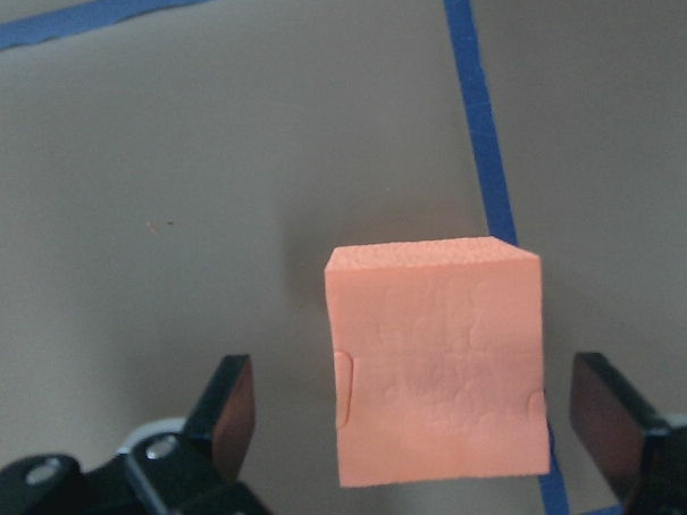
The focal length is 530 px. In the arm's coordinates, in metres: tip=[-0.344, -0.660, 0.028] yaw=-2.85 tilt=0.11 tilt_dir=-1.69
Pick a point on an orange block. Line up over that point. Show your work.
Orange block: at (437, 319)
Where the gripper would land: (410, 369)
Gap right in the image ≈ 0.007 m
Gap up in the image ≈ 0.019 m
Image right, in the arm's axes = (cos(yaw), sin(yaw)) = (cos(-2.85), sin(-2.85)) = (-0.958, -0.287)
Image up, in the arm's axes = (-sin(yaw), cos(yaw)) = (0.287, -0.958)
Move = gap right × image right + gap up × image up = 0.007 × (-0.958, -0.287) + 0.019 × (0.287, -0.958) = (-0.001, -0.020) m
Target = tip + move = (-0.344, -0.660) + (-0.001, -0.020) = (-0.345, -0.680) m
Length of the move = √((-0.001)² + (-0.020)²) = 0.02002 m
Lined up before the move (within 0.02 m)? 0.02002 ≥ 0.02, so no
